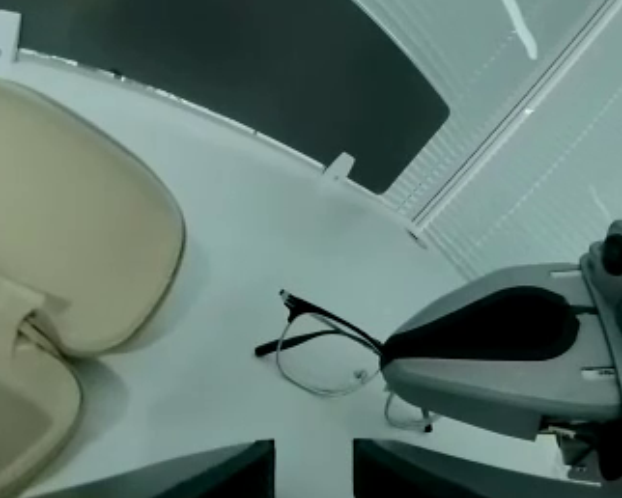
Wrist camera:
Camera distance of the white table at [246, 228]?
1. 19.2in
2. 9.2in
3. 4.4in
2.
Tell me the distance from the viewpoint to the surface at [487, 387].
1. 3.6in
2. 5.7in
1.
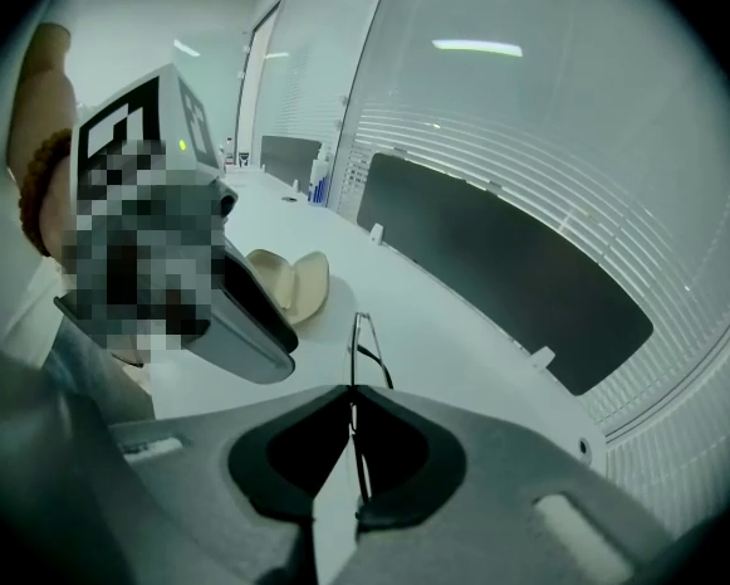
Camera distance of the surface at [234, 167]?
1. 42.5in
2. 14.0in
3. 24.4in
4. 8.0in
1.
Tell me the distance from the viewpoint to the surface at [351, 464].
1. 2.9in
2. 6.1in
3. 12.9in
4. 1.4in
2.
